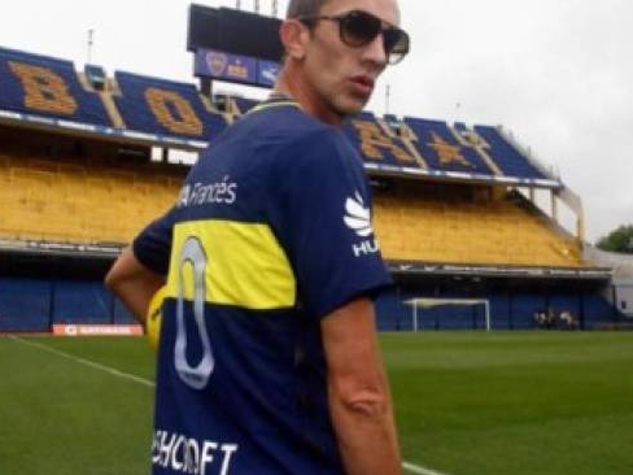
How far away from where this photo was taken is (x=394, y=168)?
48.5 m

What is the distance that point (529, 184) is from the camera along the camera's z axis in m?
53.5

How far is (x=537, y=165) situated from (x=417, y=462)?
177 feet

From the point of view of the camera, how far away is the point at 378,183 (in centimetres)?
5232

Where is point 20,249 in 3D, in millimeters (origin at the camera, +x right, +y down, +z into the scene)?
(-14546, 668, 36062)

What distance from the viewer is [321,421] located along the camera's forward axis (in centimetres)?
137

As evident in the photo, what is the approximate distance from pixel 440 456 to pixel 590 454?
4.59 feet

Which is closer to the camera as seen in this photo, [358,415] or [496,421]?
[358,415]

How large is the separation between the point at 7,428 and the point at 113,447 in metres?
1.66

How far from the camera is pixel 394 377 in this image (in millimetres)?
13767

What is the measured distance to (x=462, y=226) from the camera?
170 feet

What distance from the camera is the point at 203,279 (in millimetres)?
1518

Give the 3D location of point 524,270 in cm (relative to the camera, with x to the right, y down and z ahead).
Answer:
(1494, 235, 4820)

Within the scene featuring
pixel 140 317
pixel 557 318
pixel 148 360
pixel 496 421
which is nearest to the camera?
pixel 140 317

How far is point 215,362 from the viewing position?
56.8 inches

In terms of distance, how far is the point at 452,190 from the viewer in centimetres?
5512

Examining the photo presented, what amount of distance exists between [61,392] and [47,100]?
3460cm

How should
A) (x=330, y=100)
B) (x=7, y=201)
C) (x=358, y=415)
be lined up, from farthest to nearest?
(x=7, y=201)
(x=330, y=100)
(x=358, y=415)

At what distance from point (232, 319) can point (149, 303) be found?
76 centimetres

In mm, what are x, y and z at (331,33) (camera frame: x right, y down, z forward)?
(41, -497, 1720)

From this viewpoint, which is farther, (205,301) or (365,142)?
(365,142)

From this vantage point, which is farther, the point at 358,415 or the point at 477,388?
the point at 477,388

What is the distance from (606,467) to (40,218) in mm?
38101
